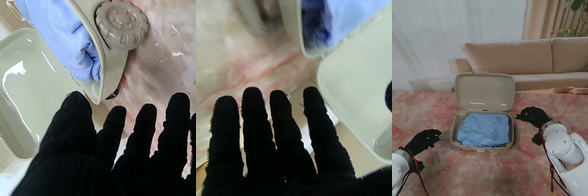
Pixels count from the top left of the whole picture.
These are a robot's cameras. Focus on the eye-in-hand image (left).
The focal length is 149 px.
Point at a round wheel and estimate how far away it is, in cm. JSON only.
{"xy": [122, 24], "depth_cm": 15.3}
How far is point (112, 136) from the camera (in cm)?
12.6
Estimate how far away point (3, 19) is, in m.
0.542
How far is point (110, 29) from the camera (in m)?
0.146
